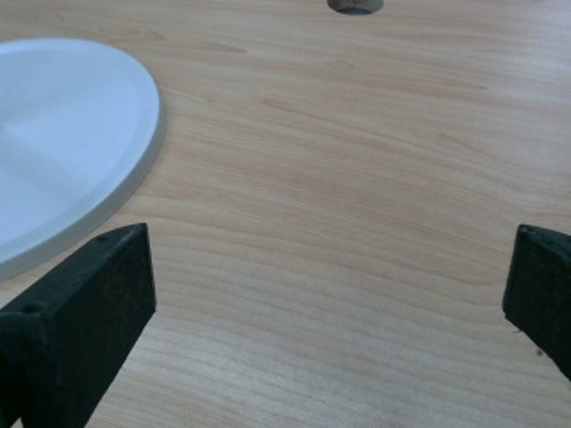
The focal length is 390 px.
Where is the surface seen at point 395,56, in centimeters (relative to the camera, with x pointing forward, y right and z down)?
(28.7, 8.2, -11.8)

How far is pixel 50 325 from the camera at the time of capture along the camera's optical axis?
60 mm

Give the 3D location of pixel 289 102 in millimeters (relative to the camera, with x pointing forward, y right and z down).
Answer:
(257, 3, -74)

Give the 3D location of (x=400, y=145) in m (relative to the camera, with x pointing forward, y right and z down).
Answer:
(0.230, 0.069, -0.041)

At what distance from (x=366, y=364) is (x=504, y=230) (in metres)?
0.10

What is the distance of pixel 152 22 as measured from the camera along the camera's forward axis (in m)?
0.33

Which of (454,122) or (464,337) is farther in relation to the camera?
(454,122)

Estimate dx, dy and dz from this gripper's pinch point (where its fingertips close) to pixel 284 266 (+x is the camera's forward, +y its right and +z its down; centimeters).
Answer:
(7.2, -1.2, 1.8)

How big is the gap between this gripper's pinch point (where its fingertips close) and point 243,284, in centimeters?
7.8

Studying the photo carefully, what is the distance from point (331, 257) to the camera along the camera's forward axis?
0.609ft

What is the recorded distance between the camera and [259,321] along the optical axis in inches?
6.62

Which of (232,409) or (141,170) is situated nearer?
(232,409)

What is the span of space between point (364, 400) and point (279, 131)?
0.519 feet

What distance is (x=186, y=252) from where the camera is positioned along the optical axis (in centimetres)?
19.1

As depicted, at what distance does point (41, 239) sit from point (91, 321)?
141mm

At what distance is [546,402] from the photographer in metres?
0.14

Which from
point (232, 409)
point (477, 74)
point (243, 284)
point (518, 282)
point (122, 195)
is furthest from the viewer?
point (477, 74)

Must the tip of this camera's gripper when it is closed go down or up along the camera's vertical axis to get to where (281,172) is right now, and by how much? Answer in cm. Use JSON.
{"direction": "up", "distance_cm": 3.0}

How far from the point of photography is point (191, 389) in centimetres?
15.2

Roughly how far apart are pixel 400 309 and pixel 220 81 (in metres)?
0.20

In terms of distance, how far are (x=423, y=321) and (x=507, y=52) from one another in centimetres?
23.3

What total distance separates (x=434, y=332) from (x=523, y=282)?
0.08 metres

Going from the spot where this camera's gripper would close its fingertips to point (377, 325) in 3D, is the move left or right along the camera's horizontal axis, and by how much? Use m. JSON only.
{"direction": "right", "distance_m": 0.028}

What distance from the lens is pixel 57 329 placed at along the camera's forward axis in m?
0.06

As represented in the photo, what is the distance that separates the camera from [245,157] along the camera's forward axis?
0.750ft

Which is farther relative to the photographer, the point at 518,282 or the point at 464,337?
the point at 464,337

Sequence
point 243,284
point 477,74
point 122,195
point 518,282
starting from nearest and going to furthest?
1. point 518,282
2. point 243,284
3. point 122,195
4. point 477,74
